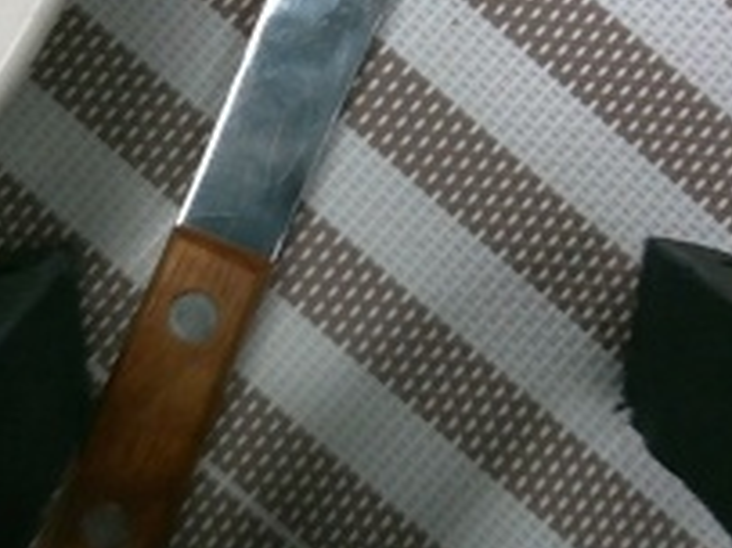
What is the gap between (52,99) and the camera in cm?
10.8

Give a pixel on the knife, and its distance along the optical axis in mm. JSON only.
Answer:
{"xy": [254, 182], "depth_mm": 112}

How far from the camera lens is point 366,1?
112mm

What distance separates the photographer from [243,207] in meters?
0.112

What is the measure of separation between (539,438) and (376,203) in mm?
43

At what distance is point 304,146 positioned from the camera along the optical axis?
0.113 m

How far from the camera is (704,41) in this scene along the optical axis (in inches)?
4.53

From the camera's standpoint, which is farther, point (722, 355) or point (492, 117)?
point (492, 117)

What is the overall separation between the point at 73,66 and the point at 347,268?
0.161 ft

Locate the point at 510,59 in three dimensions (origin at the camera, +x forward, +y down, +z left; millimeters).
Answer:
(113, -31, -20)

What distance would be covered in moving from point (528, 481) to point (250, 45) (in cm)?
7.6

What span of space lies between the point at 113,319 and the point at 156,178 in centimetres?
2.1

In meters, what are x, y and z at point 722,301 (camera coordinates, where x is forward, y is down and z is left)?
(0.083, 0.003, -0.036)

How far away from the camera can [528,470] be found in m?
0.121

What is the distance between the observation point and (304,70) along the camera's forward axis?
11.2cm

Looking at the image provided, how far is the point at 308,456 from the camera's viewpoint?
4.63 inches

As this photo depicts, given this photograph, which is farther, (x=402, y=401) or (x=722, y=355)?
(x=402, y=401)
